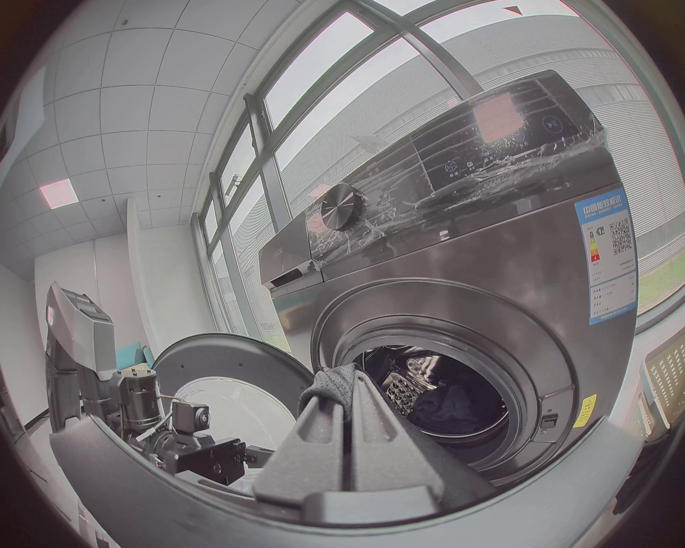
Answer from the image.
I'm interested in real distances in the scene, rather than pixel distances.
**Give me the direct distance from pixel 215,253 to pixel 255,198.**
roughly 6.4 ft

**Report the depth value at pixel 189,280.**
roughly 9.9 ft

**In the actual world, pixel 189,280 is how far from pixel 344,189?**
roughly 13.6 ft

**Give me the range from the camera to pixel 325,258.**
roughly 0.9 ft

**distance from camera to pixel 344,189?**
roughly 0.7 ft

**Please report the distance between the lens and pixel 292,248.**
roughly 1.0 ft

**At what distance from the camera does pixel 211,300 appear?**
roughly 10.1 ft

